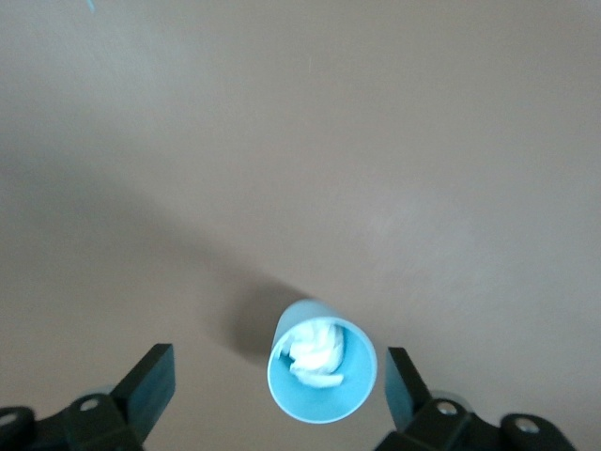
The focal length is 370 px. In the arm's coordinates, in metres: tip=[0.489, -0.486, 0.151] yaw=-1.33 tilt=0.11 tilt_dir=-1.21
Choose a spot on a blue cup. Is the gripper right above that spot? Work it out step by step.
Blue cup: pixel (321, 373)
Going straight down, the gripper lands at: (272, 288)
Error right in the picture ≈ 0.036 m
Error up in the picture ≈ -0.060 m
Picture right, in the arm's axes = (cos(yaw), sin(yaw)) = (cos(-1.33), sin(-1.33)) = (0.238, -0.971)
Picture up, in the arm's axes = (-sin(yaw), cos(yaw)) = (0.971, 0.238)
Move = error right · picture right + error up · picture up = 0.036 · (0.238, -0.971) + (-0.060) · (0.971, 0.238) = (-0.050, -0.049) m
Target = tip + move = (0.489, -0.486) + (-0.050, -0.049) = (0.439, -0.535) m
Distance to move = √((-0.050)² + (-0.049)²) = 0.070 m
Lined up (within 0.02 m)? 0.070 ≥ 0.02, so no
